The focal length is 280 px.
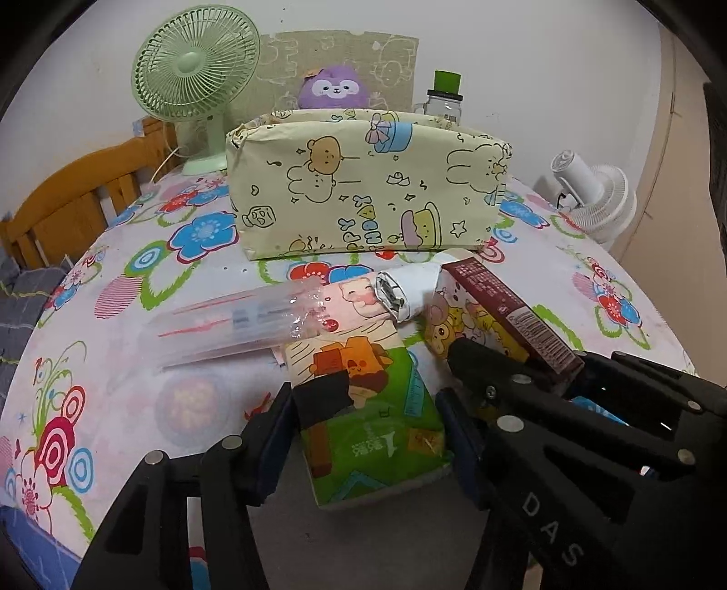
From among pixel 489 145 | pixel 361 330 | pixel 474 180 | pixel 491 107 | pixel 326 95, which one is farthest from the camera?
pixel 491 107

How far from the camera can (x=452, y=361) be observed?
0.386 feet

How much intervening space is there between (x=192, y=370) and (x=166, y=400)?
2.3cm

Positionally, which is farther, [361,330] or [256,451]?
[361,330]

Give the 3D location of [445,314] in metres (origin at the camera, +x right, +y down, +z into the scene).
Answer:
(0.038, -0.001, 0.129)

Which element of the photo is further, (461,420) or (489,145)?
(489,145)

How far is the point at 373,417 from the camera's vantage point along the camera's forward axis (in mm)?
95

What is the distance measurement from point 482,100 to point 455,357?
745 mm

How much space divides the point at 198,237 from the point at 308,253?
0.125m

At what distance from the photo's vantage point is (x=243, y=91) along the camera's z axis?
0.422 m

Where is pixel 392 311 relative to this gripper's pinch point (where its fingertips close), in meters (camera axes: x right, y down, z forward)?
(0.014, -0.038, 0.021)

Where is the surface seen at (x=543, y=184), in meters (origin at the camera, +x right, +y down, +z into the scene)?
(0.579, -0.435, 0.708)

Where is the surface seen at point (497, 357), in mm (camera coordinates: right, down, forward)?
(50, 15, 97)

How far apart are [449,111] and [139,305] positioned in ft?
1.901

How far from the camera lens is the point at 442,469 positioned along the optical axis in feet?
0.286

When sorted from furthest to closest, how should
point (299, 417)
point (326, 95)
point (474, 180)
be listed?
point (326, 95), point (474, 180), point (299, 417)

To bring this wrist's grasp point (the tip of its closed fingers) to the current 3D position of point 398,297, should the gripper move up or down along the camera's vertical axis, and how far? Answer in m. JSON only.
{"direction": "up", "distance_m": 0.045}

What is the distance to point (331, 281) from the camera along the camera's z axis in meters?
0.185

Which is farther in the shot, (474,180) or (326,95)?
(326,95)

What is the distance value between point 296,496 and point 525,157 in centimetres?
92.5

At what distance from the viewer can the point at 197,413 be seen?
0.380 feet

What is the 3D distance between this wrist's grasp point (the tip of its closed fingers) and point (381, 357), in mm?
25

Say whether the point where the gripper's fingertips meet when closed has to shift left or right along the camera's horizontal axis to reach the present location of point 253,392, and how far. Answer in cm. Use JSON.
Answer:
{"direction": "left", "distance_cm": 5.6}

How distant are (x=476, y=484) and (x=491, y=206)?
0.197m

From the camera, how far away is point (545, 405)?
0.207 ft

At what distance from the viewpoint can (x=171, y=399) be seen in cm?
11.8

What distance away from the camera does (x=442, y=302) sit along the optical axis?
12.9 cm
